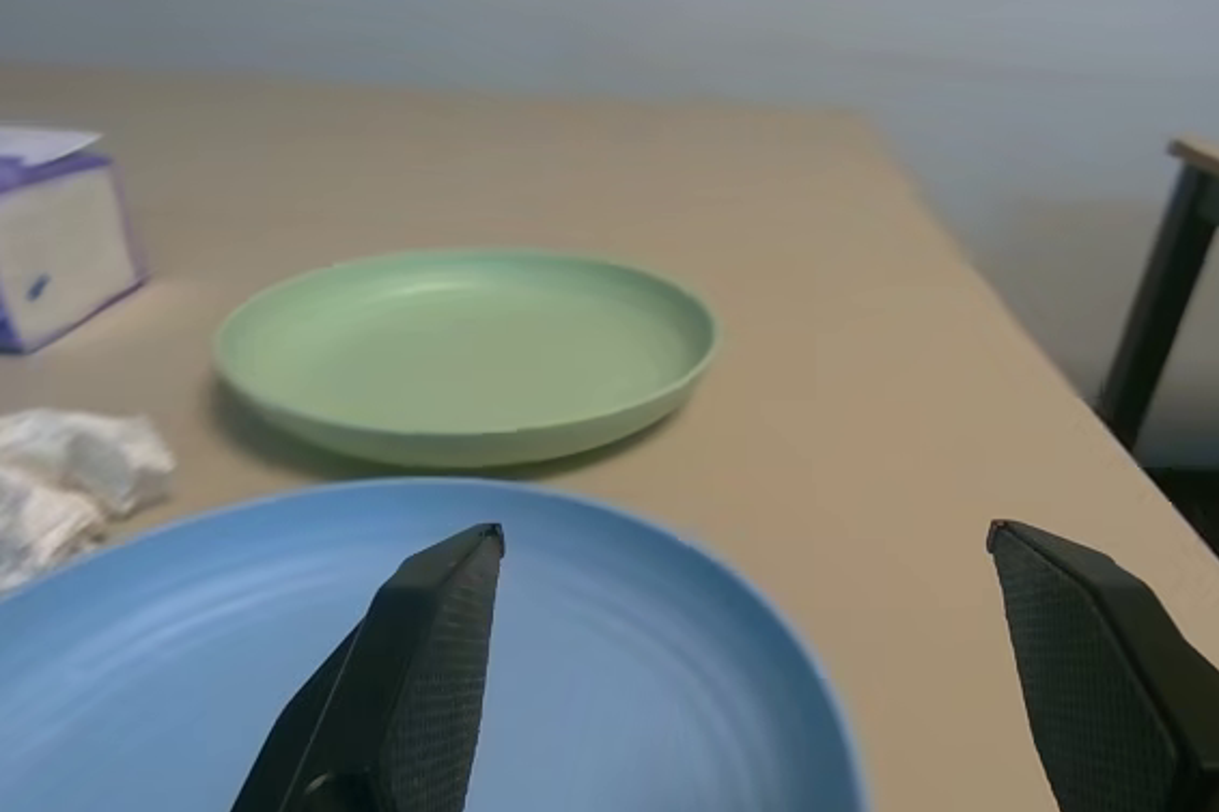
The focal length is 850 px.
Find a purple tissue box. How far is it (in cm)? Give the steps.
Location: (69, 259)
Endpoints: (72, 154), (72, 328)
Apparent size = 328 - 154 = 174 px
Real size ≈ 7.7 cm
Depth = focal length × real size / apparent size = 850 × 7.7 / 174 = 37.6 cm
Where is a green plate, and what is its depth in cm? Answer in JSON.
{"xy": [446, 360], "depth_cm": 36.0}
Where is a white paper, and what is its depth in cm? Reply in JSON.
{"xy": [50, 141], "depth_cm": 37.8}
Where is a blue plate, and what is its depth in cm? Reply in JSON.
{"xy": [668, 761], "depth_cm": 19.8}
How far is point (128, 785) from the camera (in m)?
0.18
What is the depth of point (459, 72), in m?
1.04
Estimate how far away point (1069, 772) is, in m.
0.10
